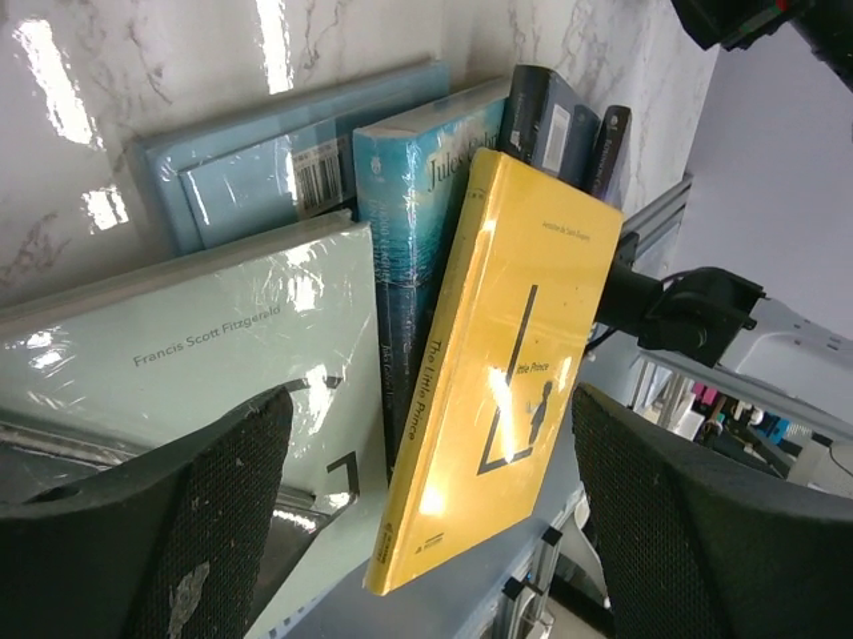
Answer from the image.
Q: If the yellow book at x=535, y=242 is tapped gently on its left side as the camera sees it, so it shifts a bit, are the pale grey book at x=131, y=360 and the yellow book at x=535, y=242 closer together or further apart afterwards?
A: Further apart.
Q: Would a gripper entering from the right border of the photo reach the pale grey book at x=131, y=360 sooner than one entering from the left border?
A: No.
Q: With view-space z negative in front of the camera, would the pale grey book at x=131, y=360 or the yellow book at x=535, y=242 have a z of greater magnitude? Answer the pale grey book at x=131, y=360 or the yellow book at x=535, y=242.
A: The yellow book.
